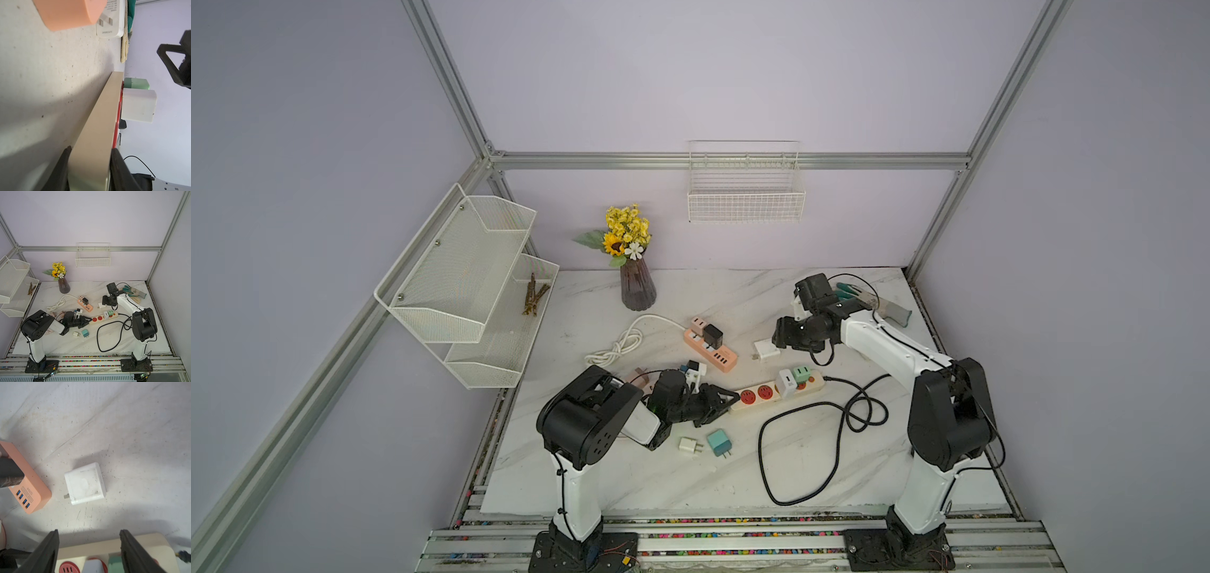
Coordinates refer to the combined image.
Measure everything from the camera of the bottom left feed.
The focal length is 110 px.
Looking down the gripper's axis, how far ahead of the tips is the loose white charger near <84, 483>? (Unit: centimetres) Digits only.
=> 8.3
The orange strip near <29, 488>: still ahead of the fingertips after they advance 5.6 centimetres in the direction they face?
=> yep
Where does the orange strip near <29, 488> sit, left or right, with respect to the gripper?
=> left
